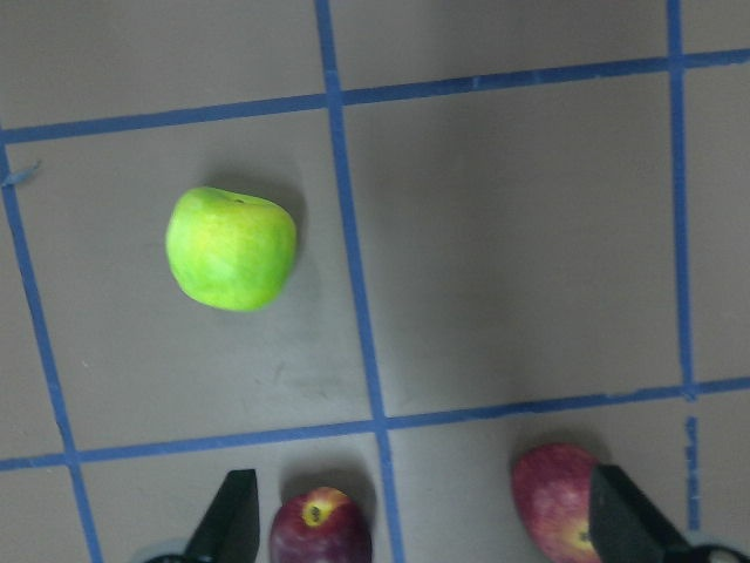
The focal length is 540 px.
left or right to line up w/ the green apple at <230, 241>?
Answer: Left for the green apple at <230, 241>.
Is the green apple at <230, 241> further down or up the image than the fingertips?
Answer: The green apple at <230, 241> is further up in the image.
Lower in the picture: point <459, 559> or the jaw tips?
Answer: Point <459, 559> is lower in the picture.
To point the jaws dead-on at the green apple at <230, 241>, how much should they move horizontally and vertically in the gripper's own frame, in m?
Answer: Move 0.102 m left and 0.064 m up.
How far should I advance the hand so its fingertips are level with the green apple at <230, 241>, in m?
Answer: Still 0.172 m.
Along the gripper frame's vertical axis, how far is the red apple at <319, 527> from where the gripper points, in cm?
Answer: Move the gripper 13.5 cm down.
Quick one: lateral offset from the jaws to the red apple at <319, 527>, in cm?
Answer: About 5.5 cm left.
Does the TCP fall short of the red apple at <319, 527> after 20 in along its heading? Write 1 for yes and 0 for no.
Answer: 0
